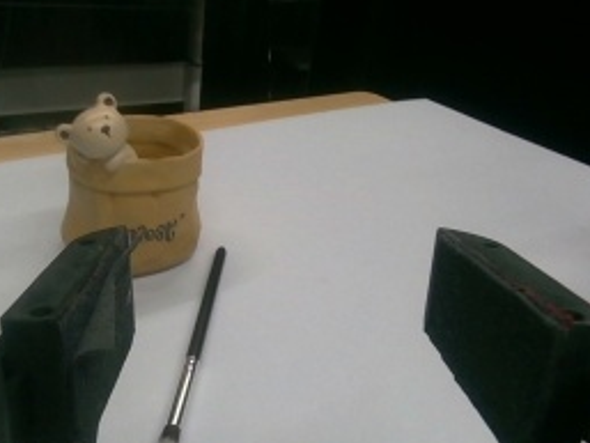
**Compare the spot at (164, 51) with the pot at (136, 191): which one is closer to the camera?**
the pot at (136, 191)

**Depth of the spot at (430, 120) minus depth of the brush at (196, 347)? Roughly is fine. Write numbers in words.**
forty-one centimetres

**I need to know which is nearer the camera, the spot at (260, 343) or the spot at (154, 136).**
the spot at (260, 343)

**Say which is more distant from the camera: the spot at (301, 198) or the spot at (490, 150).**
the spot at (490, 150)

